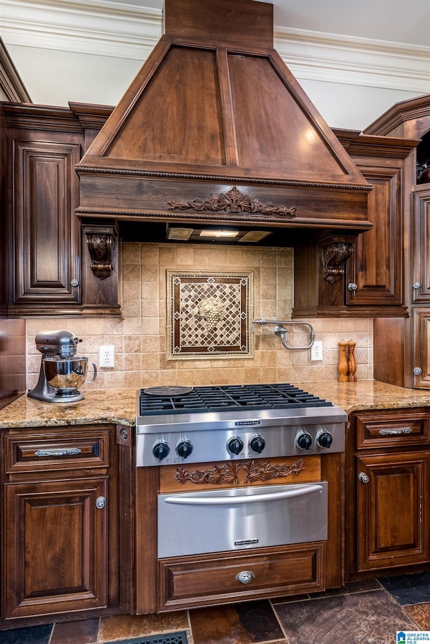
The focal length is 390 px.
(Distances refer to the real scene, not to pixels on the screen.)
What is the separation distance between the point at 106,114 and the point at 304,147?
100cm

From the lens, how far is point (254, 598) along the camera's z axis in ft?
5.65

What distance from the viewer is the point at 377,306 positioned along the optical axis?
2.30m

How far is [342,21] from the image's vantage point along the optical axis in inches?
96.7

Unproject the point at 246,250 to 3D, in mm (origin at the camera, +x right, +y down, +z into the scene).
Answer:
(199, -458, 2463)

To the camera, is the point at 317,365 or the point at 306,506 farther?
the point at 317,365

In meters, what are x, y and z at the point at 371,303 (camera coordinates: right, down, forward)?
(0.92, -0.11, 2.28)

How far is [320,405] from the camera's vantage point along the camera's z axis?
1856 millimetres

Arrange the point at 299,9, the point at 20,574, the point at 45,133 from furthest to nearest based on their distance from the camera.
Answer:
1. the point at 299,9
2. the point at 45,133
3. the point at 20,574

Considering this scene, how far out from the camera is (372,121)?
108 inches

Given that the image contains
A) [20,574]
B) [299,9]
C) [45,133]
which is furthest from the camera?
[299,9]

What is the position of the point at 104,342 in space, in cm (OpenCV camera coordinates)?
(-65, 12, 229)

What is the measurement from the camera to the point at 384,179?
229 centimetres

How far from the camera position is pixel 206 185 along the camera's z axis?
5.89ft

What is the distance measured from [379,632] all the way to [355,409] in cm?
92

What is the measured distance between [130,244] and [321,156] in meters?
1.17

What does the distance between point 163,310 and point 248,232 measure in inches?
27.5

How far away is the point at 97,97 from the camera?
2359 millimetres

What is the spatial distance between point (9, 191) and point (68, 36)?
1155mm

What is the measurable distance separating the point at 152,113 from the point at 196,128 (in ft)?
0.71

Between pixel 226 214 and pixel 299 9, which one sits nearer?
pixel 226 214

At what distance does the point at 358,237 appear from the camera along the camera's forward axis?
2273mm

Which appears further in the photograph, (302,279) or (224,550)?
(302,279)
